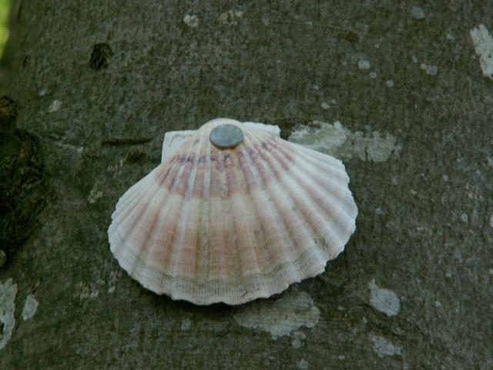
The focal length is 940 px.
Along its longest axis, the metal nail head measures 1.6 cm.
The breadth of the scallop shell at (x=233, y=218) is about 11.0 cm.
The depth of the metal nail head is 42.9 cm.
